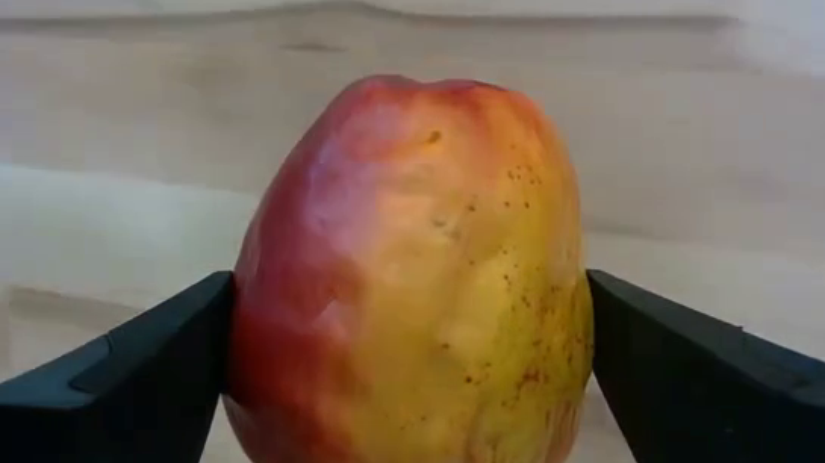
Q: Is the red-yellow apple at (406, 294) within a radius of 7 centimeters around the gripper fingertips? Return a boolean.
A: true
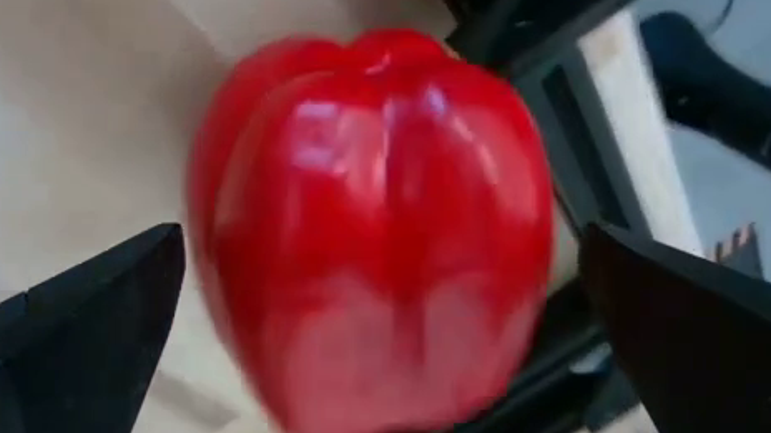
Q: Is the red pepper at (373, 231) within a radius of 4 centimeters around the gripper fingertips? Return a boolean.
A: true
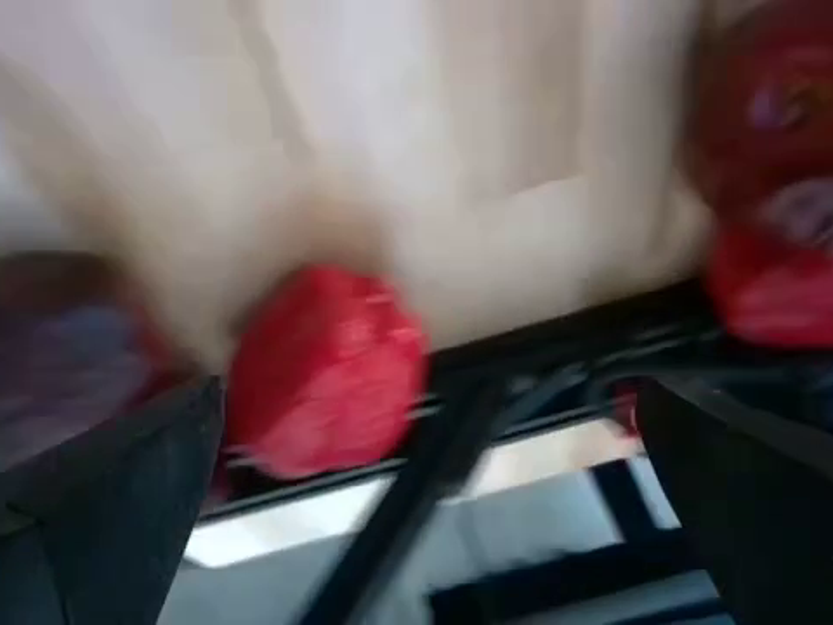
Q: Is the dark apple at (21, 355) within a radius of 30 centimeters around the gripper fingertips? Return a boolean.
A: true
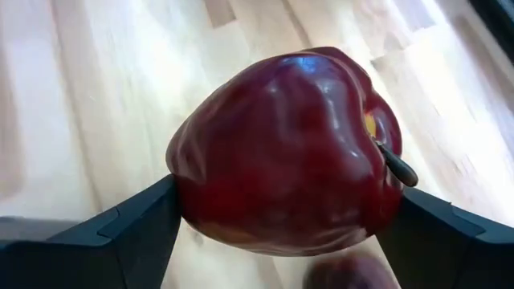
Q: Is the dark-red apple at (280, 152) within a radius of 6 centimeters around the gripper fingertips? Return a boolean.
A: true
